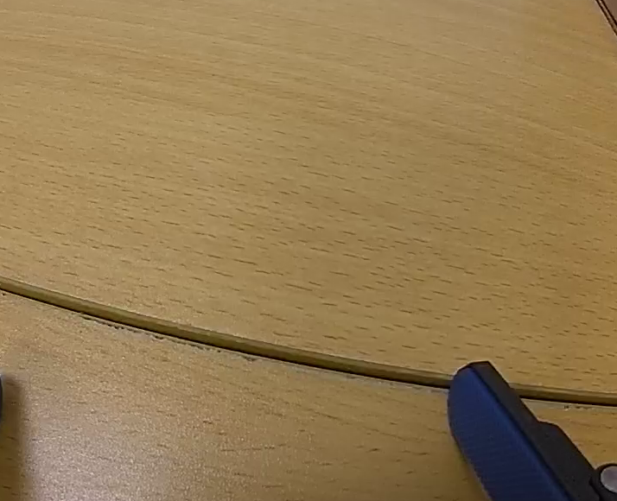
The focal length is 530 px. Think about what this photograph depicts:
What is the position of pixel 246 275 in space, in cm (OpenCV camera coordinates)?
(-1.5, 0.6, 12.9)

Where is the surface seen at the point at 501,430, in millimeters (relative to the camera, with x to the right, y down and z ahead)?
(38, 34, 93)

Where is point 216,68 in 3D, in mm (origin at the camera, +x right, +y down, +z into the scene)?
(-29, -60, 167)

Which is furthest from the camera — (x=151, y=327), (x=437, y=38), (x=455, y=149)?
(x=437, y=38)

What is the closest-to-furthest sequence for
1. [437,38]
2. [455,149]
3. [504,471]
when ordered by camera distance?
[504,471], [455,149], [437,38]

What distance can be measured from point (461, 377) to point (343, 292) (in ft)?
0.119

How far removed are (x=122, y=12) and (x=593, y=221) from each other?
7.21 inches

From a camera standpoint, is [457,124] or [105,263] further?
[457,124]

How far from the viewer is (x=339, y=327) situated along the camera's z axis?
0.125m

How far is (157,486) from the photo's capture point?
3.97 inches

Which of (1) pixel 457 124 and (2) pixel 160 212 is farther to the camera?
(1) pixel 457 124

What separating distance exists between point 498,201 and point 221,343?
0.090 metres

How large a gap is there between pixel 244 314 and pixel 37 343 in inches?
1.95

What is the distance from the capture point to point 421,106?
169 mm

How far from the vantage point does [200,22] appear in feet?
0.592

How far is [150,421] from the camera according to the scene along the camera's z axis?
0.108 m

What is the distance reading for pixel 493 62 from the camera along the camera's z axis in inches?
7.46

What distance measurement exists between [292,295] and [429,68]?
10.4 cm

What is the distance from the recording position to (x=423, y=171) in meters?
0.154

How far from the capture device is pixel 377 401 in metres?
0.117

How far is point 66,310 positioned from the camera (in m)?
0.118

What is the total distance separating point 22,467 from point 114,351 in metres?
0.035
